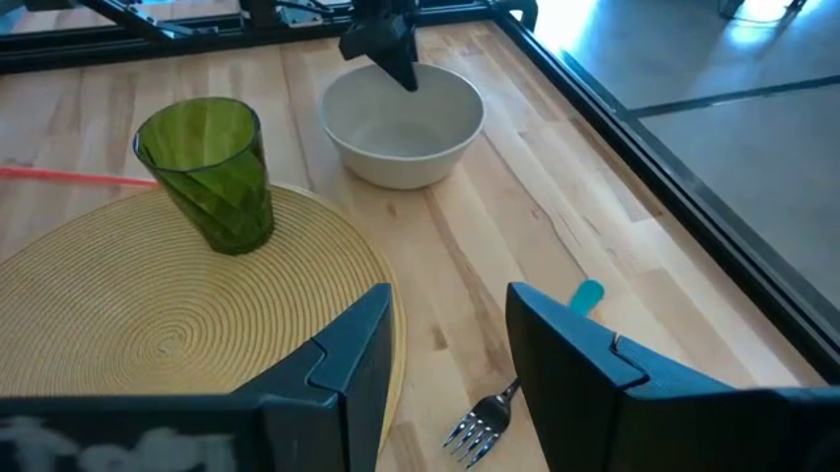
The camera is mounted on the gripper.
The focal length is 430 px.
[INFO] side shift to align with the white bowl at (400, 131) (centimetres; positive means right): -3.2
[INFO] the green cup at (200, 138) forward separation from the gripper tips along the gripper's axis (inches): 10.5
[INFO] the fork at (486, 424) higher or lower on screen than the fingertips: lower
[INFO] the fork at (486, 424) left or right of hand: right
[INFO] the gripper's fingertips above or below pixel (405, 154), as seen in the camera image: below
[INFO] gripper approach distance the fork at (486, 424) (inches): 5.4
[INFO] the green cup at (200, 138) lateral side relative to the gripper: left
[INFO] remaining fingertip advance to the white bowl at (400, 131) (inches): 16.5
